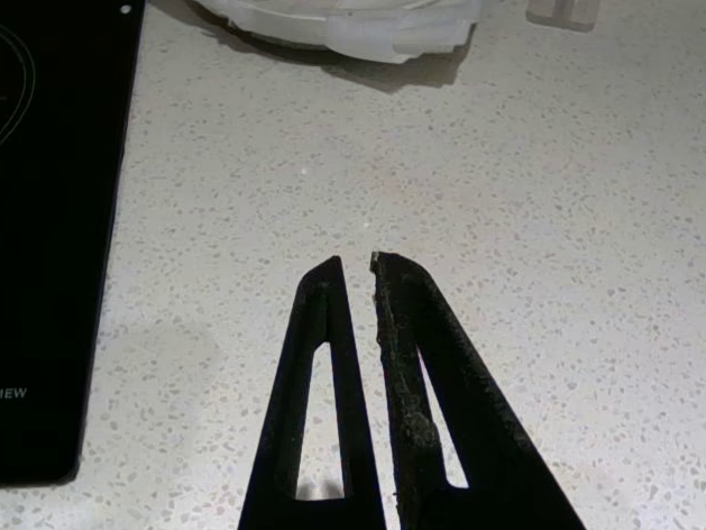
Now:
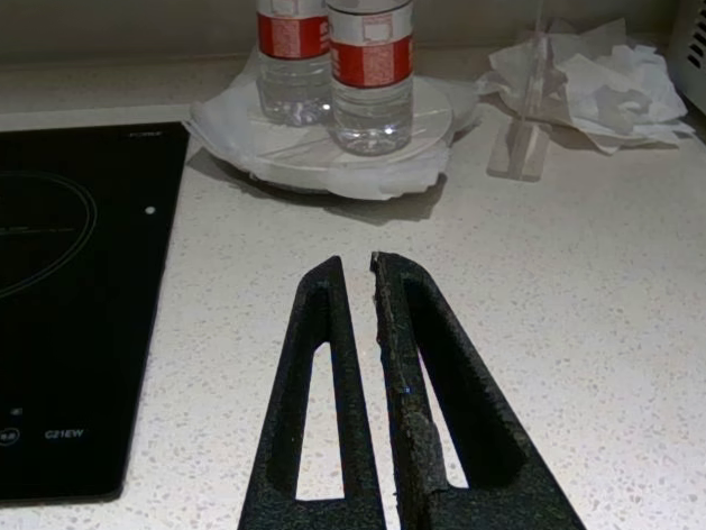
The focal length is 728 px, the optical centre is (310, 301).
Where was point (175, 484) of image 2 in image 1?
[142, 461]
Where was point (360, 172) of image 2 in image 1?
[370, 25]
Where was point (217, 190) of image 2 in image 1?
[187, 39]
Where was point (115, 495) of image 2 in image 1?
[69, 477]
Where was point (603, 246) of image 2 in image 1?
[670, 126]
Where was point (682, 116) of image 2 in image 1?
out of view
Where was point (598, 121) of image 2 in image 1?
out of view
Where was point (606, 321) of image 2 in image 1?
[672, 235]
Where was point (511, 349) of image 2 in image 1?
[554, 274]
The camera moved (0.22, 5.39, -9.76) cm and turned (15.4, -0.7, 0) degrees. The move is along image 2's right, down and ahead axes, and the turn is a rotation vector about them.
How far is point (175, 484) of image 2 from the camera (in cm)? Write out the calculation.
In image 1: (142, 461)
Lens distortion: small
Corrected for the turn = (142, 461) rotated by (-15.4, 0.7, 0) degrees = (134, 684)
Shift in y = 684 - 484 = 200 px
Pixels from centre = 684 - 301 = 383 px
Depth = (focal length × move down - pixels from centre × move ahead) / shift = (728 × 5.39 - 383 × (-9.76)) / 200 = (3923.92 - (-3738.08)) / 200 = 7662 / 200 = 38.3 cm
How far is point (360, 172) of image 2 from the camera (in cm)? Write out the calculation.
In image 1: (370, 25)
Lens distortion: small
Corrected for the turn = (370, 25) rotated by (-15.4, 0.7, 0) degrees = (375, 232)
Shift in y = 232 - 172 = 60 px
Pixels from centre = 232 - 301 = -69 px
Depth = (focal length × move down - pixels from centre × move ahead) / shift = (728 × 5.39 - (-69) × (-9.76)) / 60 = (3923.92 - 673.44) / 60 = 3250.48 / 60 = 54.2 cm
